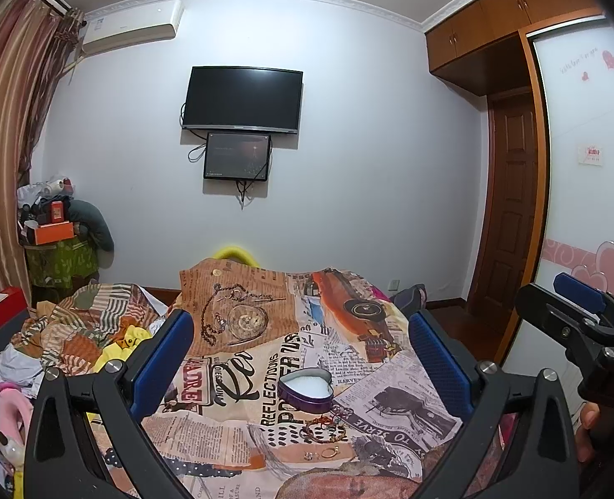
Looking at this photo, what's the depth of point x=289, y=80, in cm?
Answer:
138.0 cm
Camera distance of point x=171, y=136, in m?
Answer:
1.375 m
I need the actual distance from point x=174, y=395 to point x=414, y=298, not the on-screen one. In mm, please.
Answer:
1681 mm
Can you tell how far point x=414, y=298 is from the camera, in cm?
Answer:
171.0 cm
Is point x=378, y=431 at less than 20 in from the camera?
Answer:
yes
